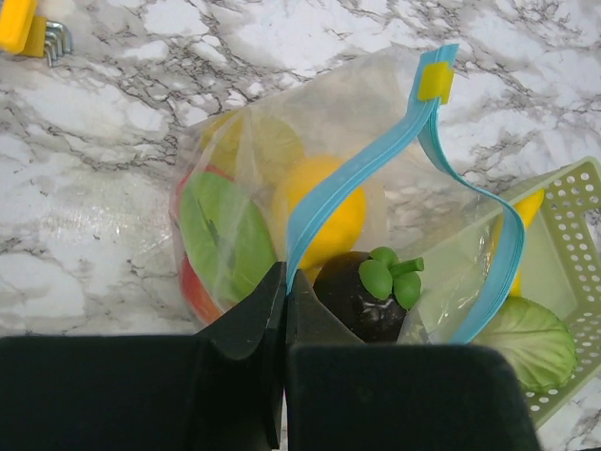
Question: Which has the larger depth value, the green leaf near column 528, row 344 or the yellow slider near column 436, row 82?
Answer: green leaf

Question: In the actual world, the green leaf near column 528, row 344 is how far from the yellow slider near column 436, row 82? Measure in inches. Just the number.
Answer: 12.8

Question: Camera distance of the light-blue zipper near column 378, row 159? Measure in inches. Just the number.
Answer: 5.1

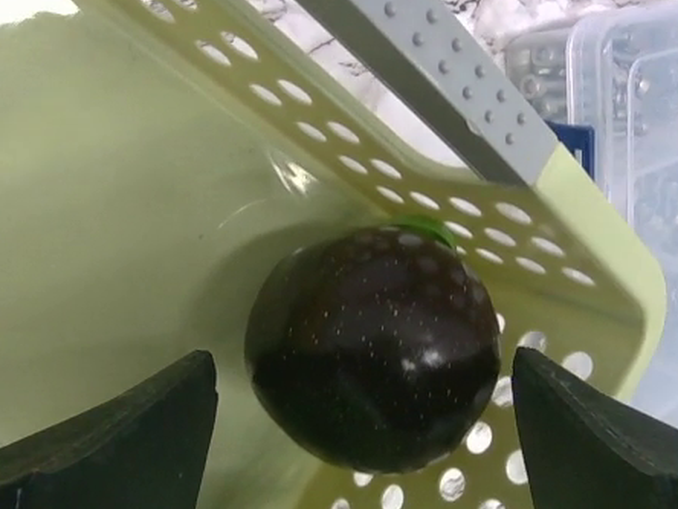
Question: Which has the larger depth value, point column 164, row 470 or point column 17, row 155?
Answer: point column 17, row 155

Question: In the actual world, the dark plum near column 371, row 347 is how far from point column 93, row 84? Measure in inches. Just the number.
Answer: 3.4

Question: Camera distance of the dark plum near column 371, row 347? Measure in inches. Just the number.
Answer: 5.3

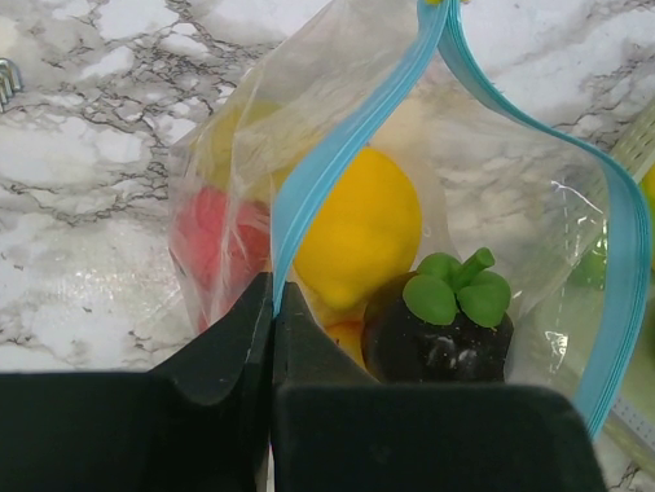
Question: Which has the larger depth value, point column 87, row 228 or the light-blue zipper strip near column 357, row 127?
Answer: point column 87, row 228

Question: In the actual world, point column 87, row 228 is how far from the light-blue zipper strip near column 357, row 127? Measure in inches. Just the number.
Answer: 10.7

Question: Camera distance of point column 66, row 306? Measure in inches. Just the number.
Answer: 13.0

